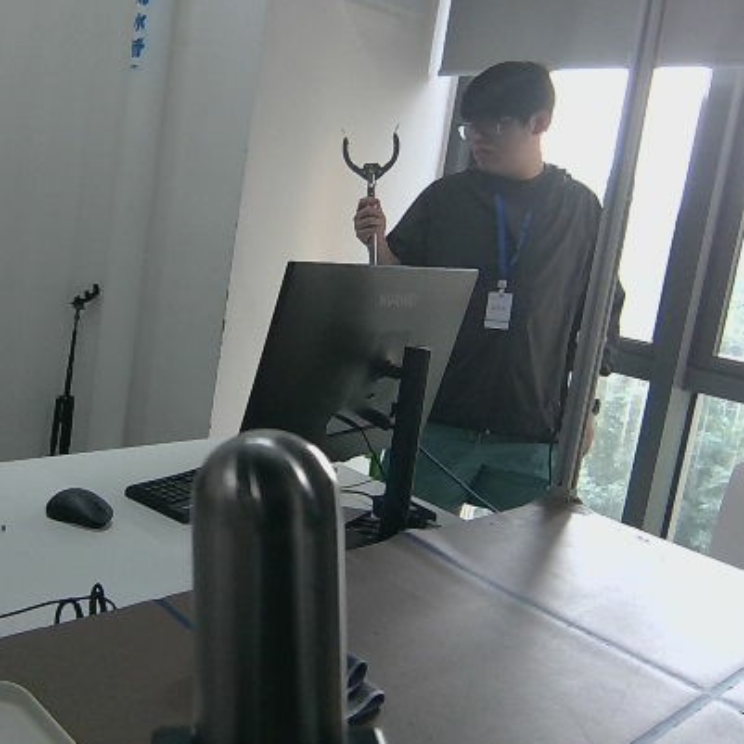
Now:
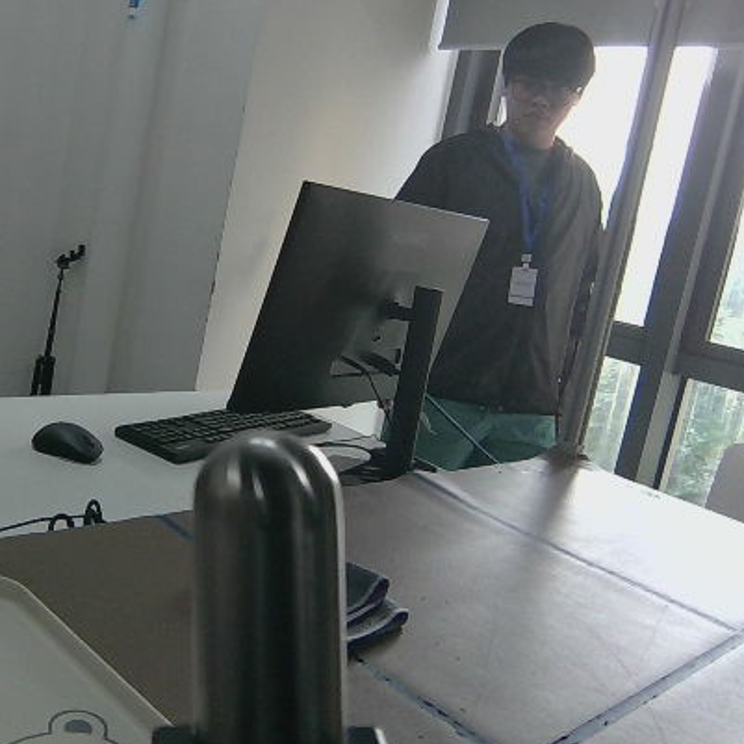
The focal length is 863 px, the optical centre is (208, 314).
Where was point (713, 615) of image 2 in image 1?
[683, 674]
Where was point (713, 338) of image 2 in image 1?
[721, 353]
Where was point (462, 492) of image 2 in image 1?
[452, 550]
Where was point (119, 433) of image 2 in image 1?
[130, 493]
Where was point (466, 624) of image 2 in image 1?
[441, 700]
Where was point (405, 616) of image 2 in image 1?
[382, 698]
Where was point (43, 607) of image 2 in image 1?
[44, 711]
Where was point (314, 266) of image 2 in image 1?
[302, 339]
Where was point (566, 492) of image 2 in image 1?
[556, 542]
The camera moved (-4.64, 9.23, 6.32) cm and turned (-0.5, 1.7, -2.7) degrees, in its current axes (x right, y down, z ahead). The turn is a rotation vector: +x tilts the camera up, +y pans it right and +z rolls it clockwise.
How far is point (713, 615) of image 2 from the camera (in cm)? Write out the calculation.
Same point in image 1: (683, 674)
Lens distortion: small
Corrected for the turn = (683, 674) rotated by (0.5, -1.7, 2.7) degrees = (632, 681)
Disparity in x = 632 - 713 = -81 px
Pixels from centre = 632 - 208 = 424 px
Depth = (focal length * move right - pixels from centre * move ahead) / disparity = (863 * (-4.64) - 424 * 6.32) / (-81) = (-4004.32 - 2679.68) / (-81) = -6684 / (-81) = 82.5 cm
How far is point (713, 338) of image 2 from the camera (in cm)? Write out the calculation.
Same point in image 1: (721, 353)
Lens distortion: small
Corrected for the turn = (721, 353) rotated by (0.5, -1.7, 2.7) degrees = (685, 368)
Disparity in y = 368 - 338 = 30 px
Pixels from centre = 368 - 314 = 54 px
Depth = (focal length * move down - pixels from centre * move ahead) / disparity = (863 * 9.23 - 54 * 6.32) / 30 = (7965.49 - 341.28) / 30 = 7624.21 / 30 = 254.1 cm
